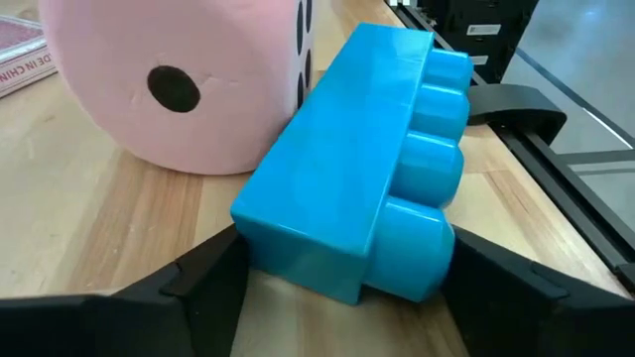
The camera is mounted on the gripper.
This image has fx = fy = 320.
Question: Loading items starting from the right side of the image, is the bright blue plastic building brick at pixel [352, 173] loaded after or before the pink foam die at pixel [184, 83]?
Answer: before

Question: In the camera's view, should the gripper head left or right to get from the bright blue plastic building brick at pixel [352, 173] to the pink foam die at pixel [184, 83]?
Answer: left

